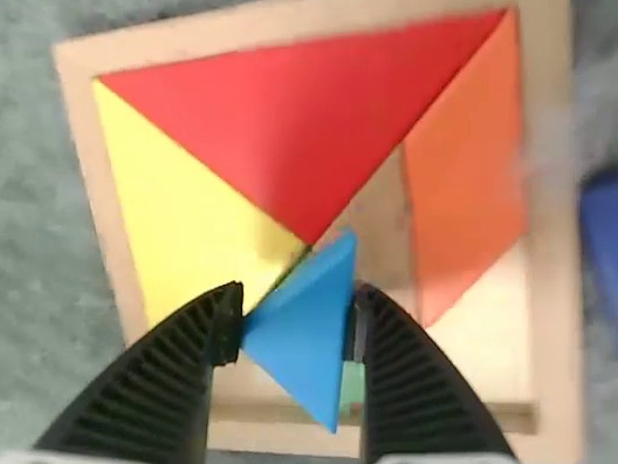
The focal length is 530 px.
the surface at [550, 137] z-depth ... 11 cm
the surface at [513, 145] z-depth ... 11 cm
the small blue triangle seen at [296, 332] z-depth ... 12 cm
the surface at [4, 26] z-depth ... 15 cm
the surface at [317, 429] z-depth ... 16 cm
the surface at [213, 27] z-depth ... 12 cm
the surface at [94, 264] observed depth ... 17 cm
